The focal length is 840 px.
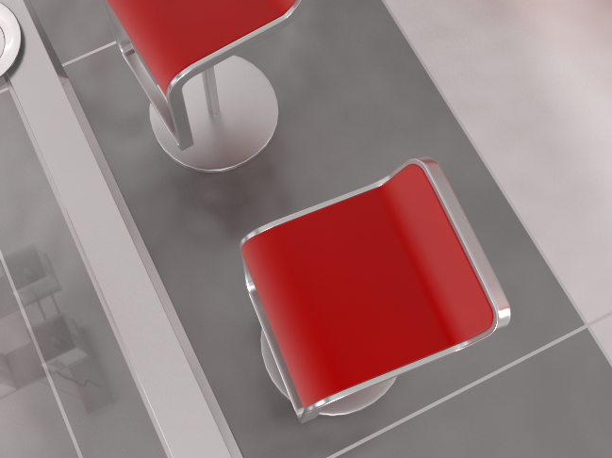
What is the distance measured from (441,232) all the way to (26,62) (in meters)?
0.91

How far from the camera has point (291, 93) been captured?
273 cm

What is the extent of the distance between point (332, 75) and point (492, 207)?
0.67m

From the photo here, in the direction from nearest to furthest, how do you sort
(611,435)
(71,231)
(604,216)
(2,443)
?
(2,443) → (71,231) → (611,435) → (604,216)

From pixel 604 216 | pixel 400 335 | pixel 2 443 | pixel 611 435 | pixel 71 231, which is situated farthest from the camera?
pixel 604 216

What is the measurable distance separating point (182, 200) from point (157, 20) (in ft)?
2.51

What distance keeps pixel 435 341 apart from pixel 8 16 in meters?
1.10

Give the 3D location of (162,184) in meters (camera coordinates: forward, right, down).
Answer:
(2.62, -0.45, -0.14)

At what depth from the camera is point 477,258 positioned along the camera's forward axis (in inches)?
67.1

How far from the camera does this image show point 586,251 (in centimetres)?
261

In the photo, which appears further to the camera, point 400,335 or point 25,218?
point 400,335

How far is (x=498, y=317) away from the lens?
167 cm

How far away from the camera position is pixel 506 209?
8.66 ft

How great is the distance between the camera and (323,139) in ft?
8.80

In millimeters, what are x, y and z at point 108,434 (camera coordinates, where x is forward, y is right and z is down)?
(1433, -339, 354)

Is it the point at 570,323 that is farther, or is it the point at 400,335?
the point at 570,323

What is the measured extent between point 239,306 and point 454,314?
910 mm

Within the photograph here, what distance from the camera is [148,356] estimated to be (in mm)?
1473

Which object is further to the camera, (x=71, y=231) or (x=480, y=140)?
(x=480, y=140)

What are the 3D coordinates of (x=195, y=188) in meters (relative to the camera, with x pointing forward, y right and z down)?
(2.62, -0.35, -0.13)

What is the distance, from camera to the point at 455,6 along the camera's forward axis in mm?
2840

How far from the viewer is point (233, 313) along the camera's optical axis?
2511 mm

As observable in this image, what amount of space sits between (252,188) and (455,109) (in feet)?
2.33
